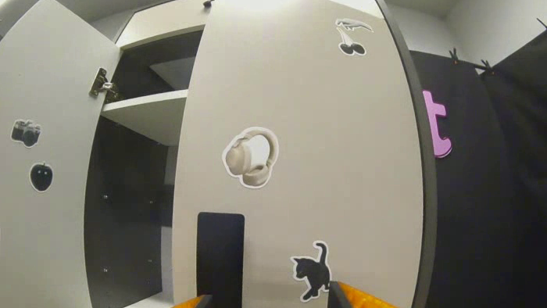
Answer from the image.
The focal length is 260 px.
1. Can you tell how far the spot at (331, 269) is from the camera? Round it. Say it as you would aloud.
Twenty-two centimetres.
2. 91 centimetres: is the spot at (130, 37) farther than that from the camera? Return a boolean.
False
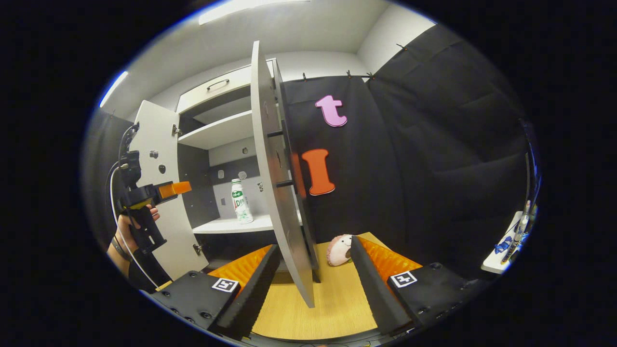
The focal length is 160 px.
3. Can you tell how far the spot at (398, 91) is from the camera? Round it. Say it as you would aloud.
Seventy-nine centimetres.
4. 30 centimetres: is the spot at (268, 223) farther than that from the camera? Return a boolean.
True
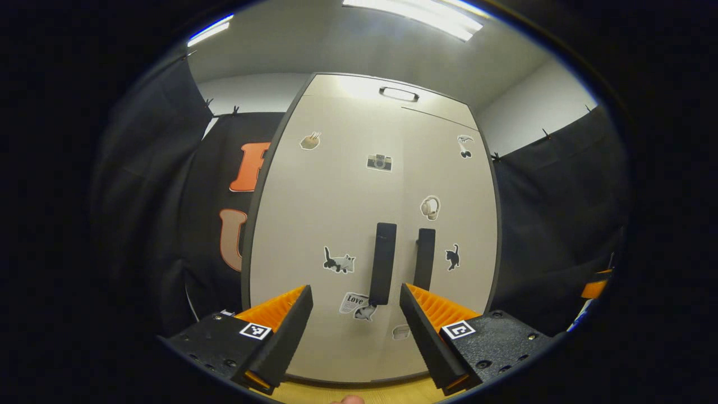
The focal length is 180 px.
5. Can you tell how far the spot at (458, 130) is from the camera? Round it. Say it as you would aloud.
Thirty-nine centimetres.
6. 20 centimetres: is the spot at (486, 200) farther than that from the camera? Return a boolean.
True
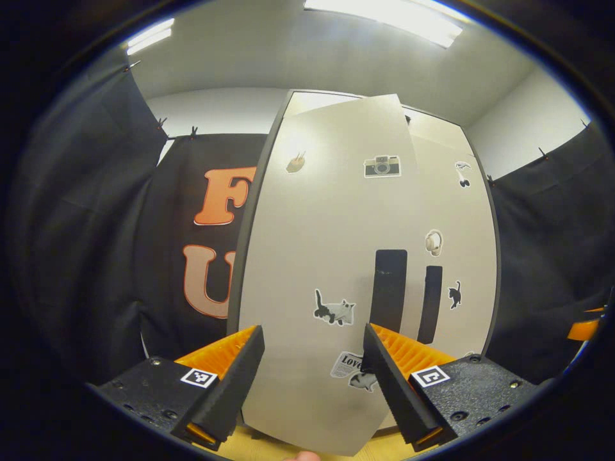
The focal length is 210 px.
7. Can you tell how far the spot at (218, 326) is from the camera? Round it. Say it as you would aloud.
Seventy-one centimetres.
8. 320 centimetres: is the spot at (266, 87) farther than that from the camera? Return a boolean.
False
